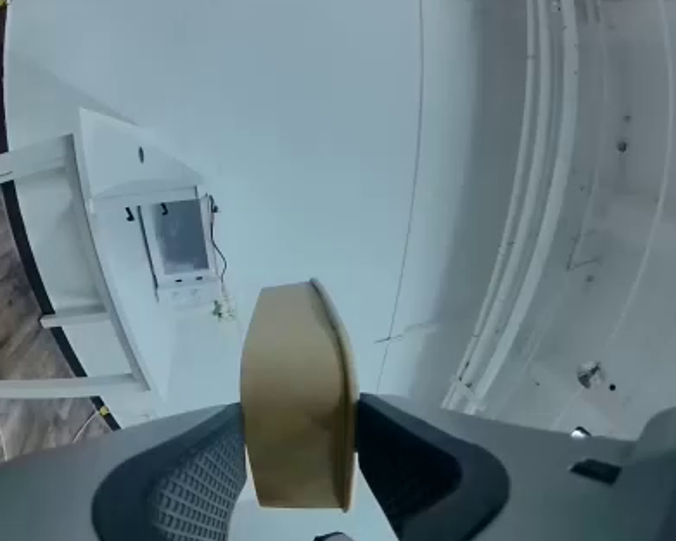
The spot at (457,235) vs the container near (296,396): is the first one nearer the camera?
no
From the camera, how far is the spot at (510,63)?
1.63 m
What is the depth value of the spot at (248,87)?
1.02 m
Estimate the camera's range to the spot at (505,370).
2.32 m
Can you tell how far the spot at (270,156) is from the camera?
1.20 m
Please report the distance between the lens and the spot at (424,71).
1.37 m
Find the distance between the spot at (395,363) and the camera.
2.36 m
